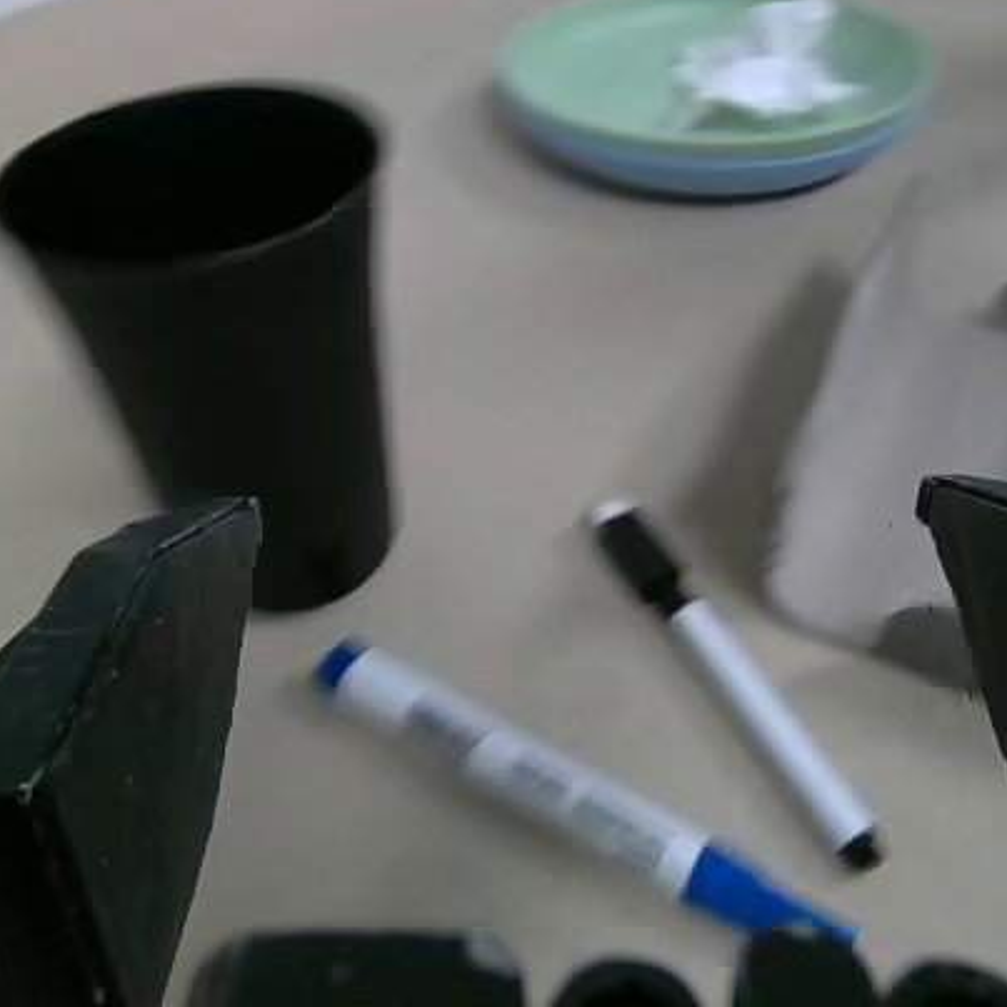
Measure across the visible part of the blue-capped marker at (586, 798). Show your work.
True size ≈ 1.4 cm
Opposite edges: (568, 833), (599, 776)
Apparent size = √((599 - 568)² + (833 - 776)²) = 65 px
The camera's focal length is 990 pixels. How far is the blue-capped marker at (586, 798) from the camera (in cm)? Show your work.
Distance = focal length · true size / apparent size = 990 · 1.4 / 65 = 21.3 cm
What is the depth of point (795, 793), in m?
0.220
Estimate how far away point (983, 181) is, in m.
0.395
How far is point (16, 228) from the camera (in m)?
0.194
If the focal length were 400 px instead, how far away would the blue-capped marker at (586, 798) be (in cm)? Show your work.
Distance = focal length · true size / apparent size = 400 · 1.4 / 65 = 8.6 cm
